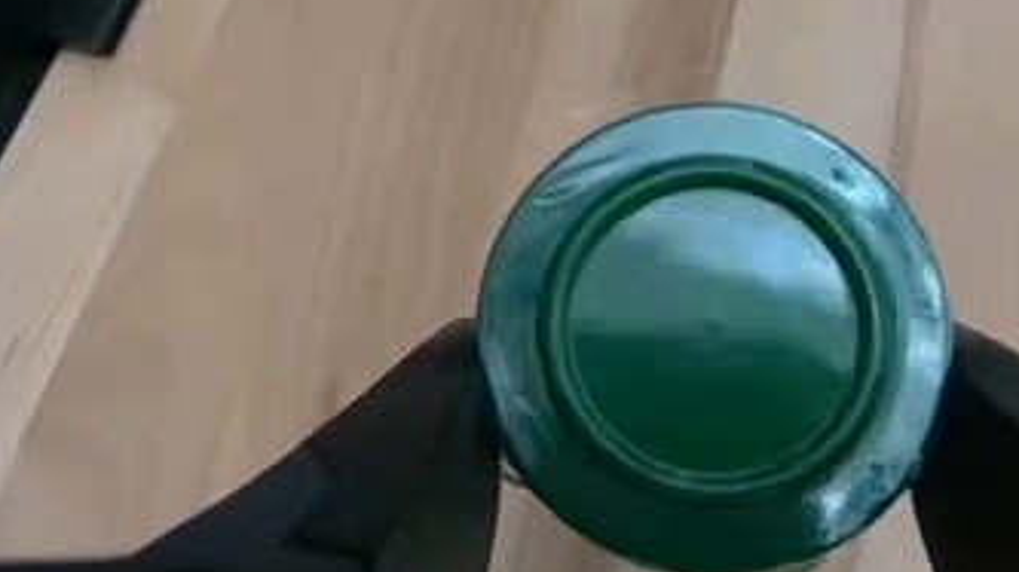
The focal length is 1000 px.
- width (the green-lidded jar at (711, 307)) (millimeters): 41
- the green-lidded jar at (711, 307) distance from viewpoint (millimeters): 87
